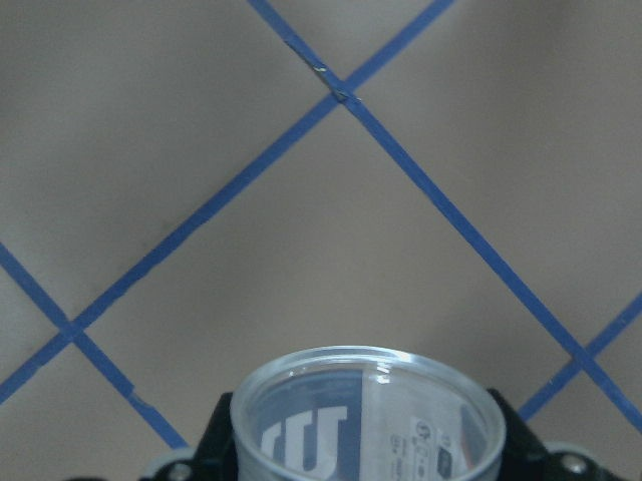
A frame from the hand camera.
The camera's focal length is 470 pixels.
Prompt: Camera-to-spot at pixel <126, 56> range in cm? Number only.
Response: 30.1

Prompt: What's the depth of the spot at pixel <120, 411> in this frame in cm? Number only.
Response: 29.6

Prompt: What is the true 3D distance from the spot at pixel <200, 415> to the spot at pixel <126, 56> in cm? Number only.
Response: 23.7

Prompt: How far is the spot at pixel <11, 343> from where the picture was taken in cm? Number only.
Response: 29.3

